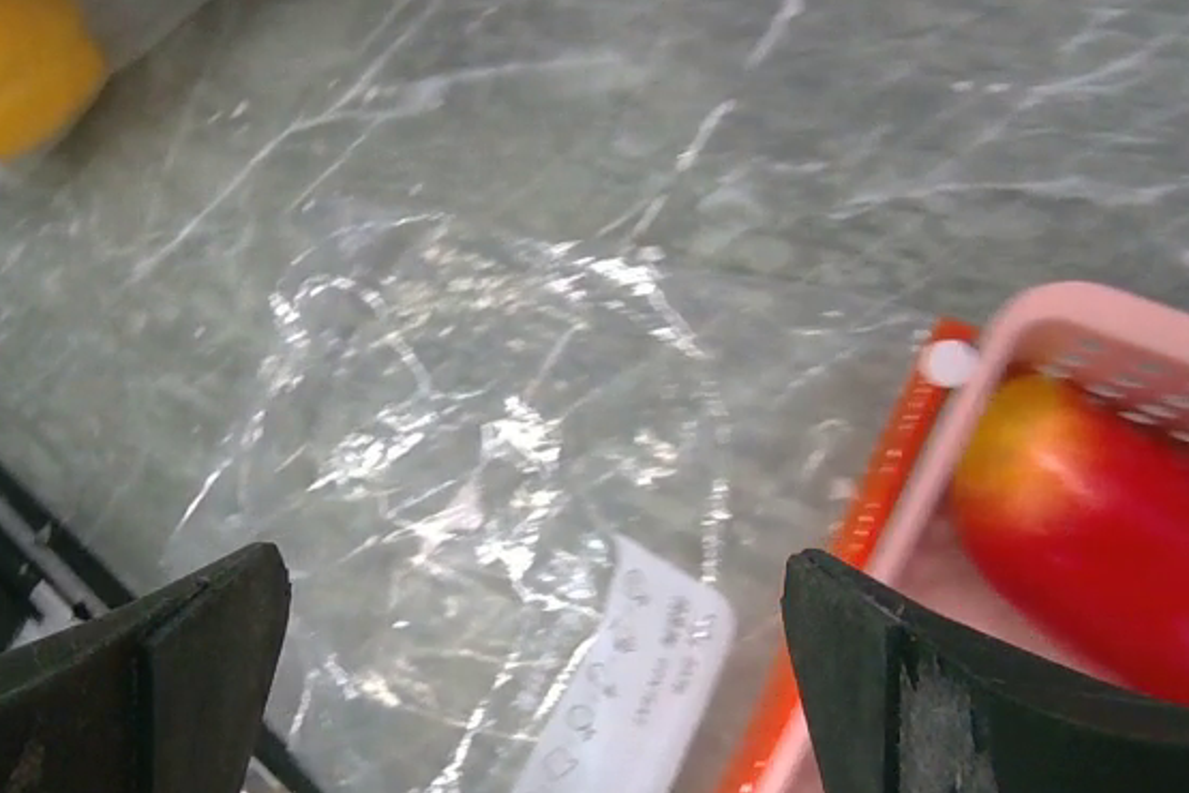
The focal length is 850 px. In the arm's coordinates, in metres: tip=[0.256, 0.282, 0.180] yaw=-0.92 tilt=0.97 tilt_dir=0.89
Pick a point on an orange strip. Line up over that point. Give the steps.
Orange strip: at (920, 404)
Spot straight below the gripper: (705, 531)
Error right in the picture ~ 0.074 m
Error up in the picture ~ 0.044 m
Picture right, in the arm's axes = (cos(yaw), sin(yaw)) = (cos(-0.92), sin(-0.92)) = (0.606, -0.796)
Picture up, in the arm's axes = (-sin(yaw), cos(yaw)) = (0.796, 0.606)
Move = error right * picture right + error up * picture up = 0.074 * (0.606, -0.796) + 0.044 * (0.796, 0.606) = (0.080, -0.032) m
Target = tip + move = (0.256, 0.282) + (0.080, -0.032) = (0.336, 0.250) m
Length of the move = sqrt(0.080**2 + (-0.032)**2) = 0.086 m
Lined up before moving (within 0.02 m)? 0.086 >= 0.02, so no
